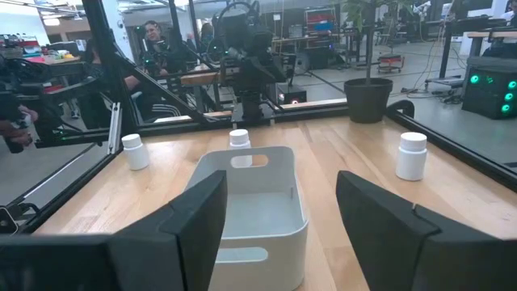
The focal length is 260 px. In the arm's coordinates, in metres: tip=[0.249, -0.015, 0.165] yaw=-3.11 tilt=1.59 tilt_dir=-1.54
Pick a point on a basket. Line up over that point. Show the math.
Basket: pixel (258, 203)
Going straight down, the gripper lands: below the picture
Gap right in the picture ~ -0.028 m
Gap up in the picture ~ 0.261 m
Picture right, in the arm's axes = (cos(yaw), sin(yaw)) = (cos(-3.11), sin(-3.11)) = (-1.000, -0.032)
Picture up, in the arm's axes = (-sin(yaw), cos(yaw)) = (0.032, -1.000)
Move = gap right * picture right + gap up * picture up = -0.028 * (-1.000, -0.032) + 0.261 * (0.032, -1.000) = (0.036, -0.260) m
New position = tip + move = (0.249, -0.015) + (0.036, -0.260) = (0.285, -0.275) m
Distance to move = sqrt(0.036**2 + (-0.260)**2) = 0.262 m
Lined up before the move (within 0.02 m)? 0.262 >= 0.02, so no
